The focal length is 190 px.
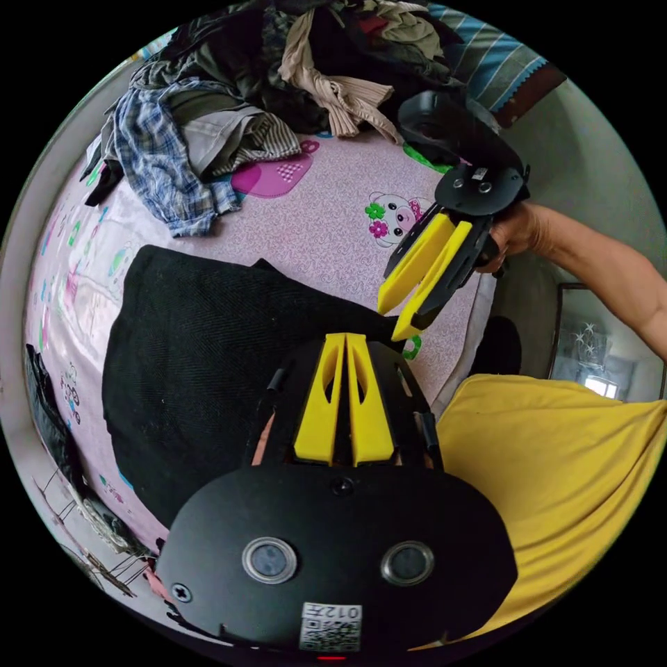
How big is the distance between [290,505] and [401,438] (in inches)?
1.77

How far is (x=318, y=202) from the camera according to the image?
284 millimetres

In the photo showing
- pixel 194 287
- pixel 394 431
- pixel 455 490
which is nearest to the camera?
pixel 455 490

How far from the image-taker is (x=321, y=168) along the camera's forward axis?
0.281m

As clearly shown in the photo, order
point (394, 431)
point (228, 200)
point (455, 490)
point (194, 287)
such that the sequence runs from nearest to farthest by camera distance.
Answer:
point (455, 490)
point (394, 431)
point (194, 287)
point (228, 200)

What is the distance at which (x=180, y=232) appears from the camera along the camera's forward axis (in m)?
0.250

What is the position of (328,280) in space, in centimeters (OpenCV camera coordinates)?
(-1.5, -9.1, 29.2)

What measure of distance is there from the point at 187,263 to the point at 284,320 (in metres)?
0.164

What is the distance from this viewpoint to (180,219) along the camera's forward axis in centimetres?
24.3

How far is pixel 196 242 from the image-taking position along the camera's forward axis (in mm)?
269

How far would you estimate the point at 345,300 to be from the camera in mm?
211

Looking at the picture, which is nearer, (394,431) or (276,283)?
(394,431)

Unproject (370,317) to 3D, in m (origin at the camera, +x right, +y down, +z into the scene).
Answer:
(0.036, -0.025, 0.214)

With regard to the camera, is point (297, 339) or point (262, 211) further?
point (262, 211)

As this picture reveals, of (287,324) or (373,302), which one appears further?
(373,302)

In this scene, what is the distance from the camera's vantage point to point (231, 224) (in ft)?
0.895

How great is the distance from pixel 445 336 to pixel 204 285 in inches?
14.45

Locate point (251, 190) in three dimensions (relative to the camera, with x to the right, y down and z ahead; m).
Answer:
(-0.156, -0.269, 0.271)

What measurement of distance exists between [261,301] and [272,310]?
1.5 centimetres

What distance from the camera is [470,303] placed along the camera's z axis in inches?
12.24

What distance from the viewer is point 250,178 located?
10.60 inches

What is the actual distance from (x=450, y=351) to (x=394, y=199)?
0.962ft

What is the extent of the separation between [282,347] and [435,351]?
24.9 cm
